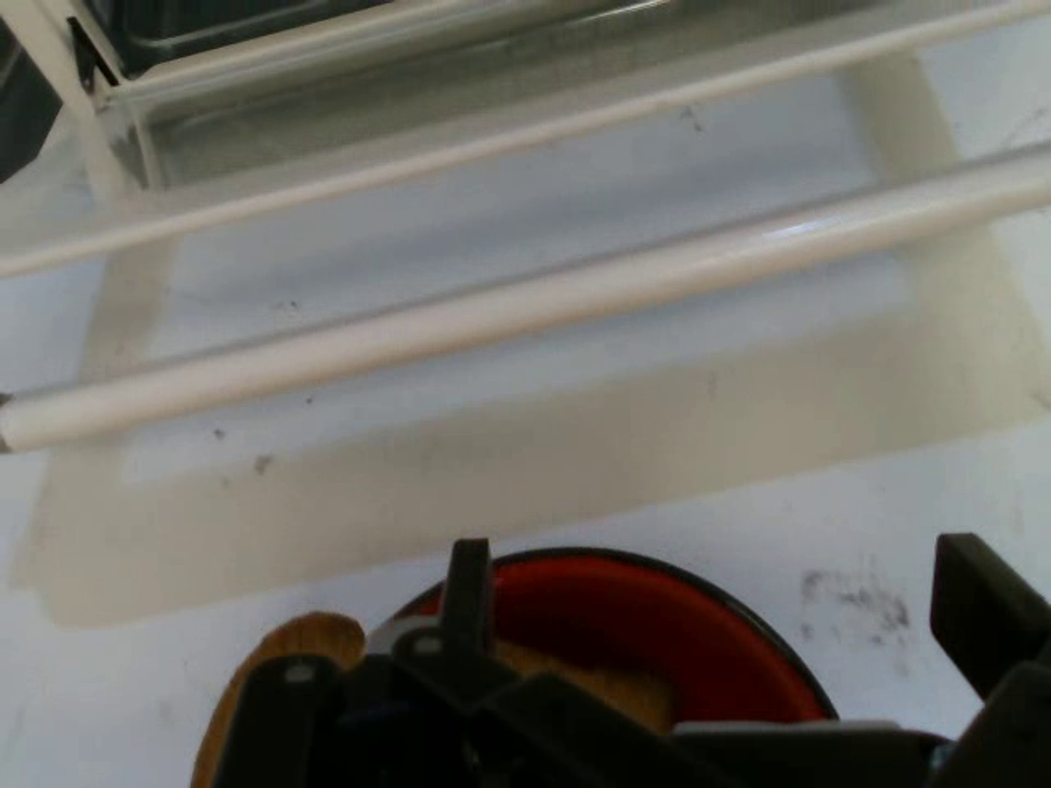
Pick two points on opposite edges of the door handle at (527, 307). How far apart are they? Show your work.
Real size ~ 1.4 cm
Edge pixels: (521, 281), (533, 330)
Apparent size = sqrt((533 - 521)**2 + (330 - 281)**2) = 50 px
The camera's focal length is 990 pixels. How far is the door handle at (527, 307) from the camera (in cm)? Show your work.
Depth = focal length * real size / apparent size = 990 * 1.4 / 50 = 27.7 cm
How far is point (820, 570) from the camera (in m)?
0.344
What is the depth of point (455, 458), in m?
0.400
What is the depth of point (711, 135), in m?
0.471
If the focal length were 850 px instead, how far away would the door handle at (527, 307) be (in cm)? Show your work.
Depth = focal length * real size / apparent size = 850 * 1.4 / 50 = 23.8 cm
